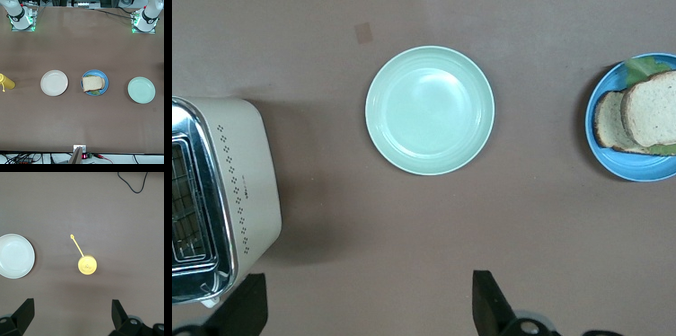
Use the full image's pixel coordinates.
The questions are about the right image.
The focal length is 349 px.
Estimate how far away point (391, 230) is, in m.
0.586
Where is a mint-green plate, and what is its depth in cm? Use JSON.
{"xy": [430, 109], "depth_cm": 55.3}
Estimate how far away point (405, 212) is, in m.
0.582
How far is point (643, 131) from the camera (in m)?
0.515
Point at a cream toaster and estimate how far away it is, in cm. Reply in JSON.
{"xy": [184, 197], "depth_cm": 42.0}
